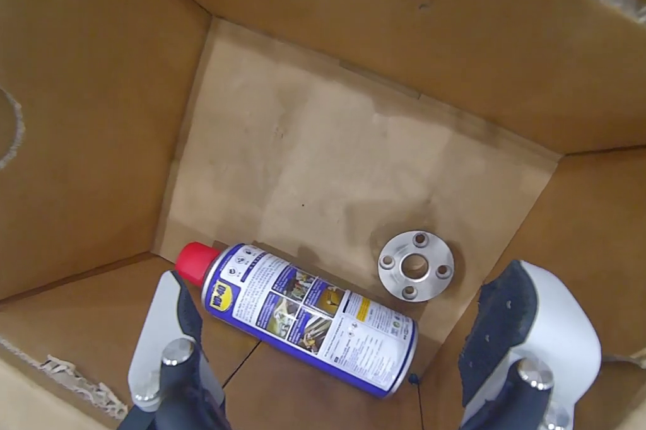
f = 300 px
Query: How long is the blue spray can, as best you can tell? In cm, please. No need to be exact. Leave out the unit.
Result: 19
Query: gripper aperture needed for the blue spray can? In cm, please. No need to be exact. Leave out the unit.
Result: 6
Query: How far does the camera sit from the round metal flange? In cm, please. No need to be exact. Leave out the unit.
Result: 24
Query: Depth reading at the box? In cm, please. No need to be exact. Leave out the unit.
Result: 24
Query: Need depth of the blue spray can from the camera. In cm, please. No need to be exact. Leave out the unit.
Result: 21
